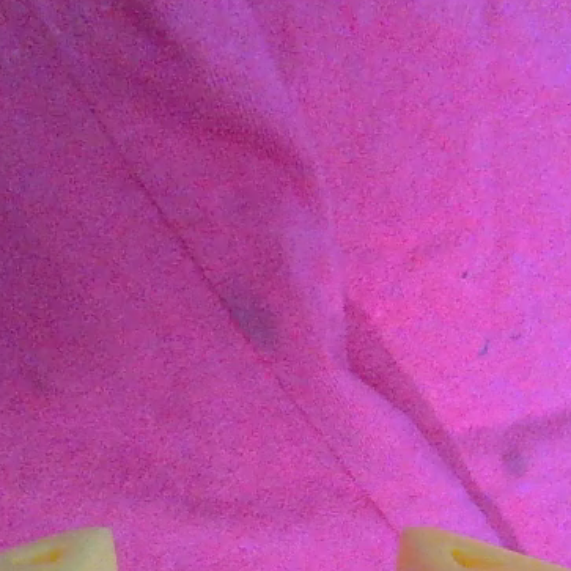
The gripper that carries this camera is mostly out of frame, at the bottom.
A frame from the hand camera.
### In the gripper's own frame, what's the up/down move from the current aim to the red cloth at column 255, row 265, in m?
up by 0.026 metres

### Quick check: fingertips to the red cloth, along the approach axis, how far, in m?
0.058 metres

